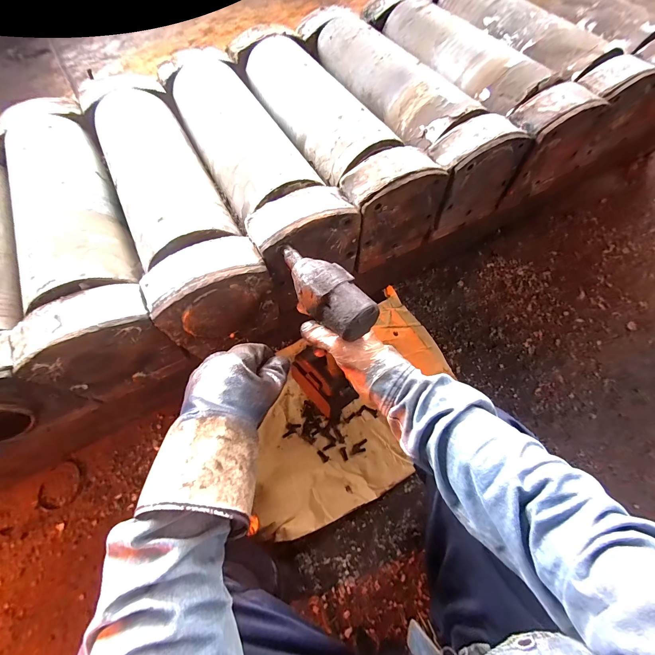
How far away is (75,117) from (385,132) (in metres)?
0.60

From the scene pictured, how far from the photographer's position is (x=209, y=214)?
463 millimetres

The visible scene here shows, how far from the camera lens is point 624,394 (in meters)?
0.82

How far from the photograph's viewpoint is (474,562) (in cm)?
34.7

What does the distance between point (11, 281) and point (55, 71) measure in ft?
6.60

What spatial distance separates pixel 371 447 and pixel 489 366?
0.39m

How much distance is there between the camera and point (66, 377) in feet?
1.33

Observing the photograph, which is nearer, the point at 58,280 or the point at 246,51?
the point at 58,280

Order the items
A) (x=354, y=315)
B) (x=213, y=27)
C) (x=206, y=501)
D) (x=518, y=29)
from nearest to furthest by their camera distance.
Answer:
(x=206, y=501) < (x=354, y=315) < (x=518, y=29) < (x=213, y=27)

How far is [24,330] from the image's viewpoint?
0.38 meters

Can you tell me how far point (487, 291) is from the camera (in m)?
0.94

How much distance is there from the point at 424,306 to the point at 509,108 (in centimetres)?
49.4

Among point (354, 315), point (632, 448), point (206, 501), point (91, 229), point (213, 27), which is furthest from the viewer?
point (213, 27)

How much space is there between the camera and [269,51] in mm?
631

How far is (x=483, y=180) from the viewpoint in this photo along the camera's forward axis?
534mm

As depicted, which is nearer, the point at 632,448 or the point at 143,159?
the point at 143,159

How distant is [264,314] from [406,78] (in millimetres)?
498

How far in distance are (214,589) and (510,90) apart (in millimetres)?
816

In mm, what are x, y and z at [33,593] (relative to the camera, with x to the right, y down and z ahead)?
(-616, 557, 652)

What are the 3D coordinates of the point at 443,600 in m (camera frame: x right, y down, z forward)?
(0.144, 0.338, 0.386)

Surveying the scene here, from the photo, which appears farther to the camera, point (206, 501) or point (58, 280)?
point (58, 280)

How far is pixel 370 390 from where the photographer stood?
379mm

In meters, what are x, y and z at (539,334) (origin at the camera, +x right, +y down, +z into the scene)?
(0.603, 0.020, 0.886)
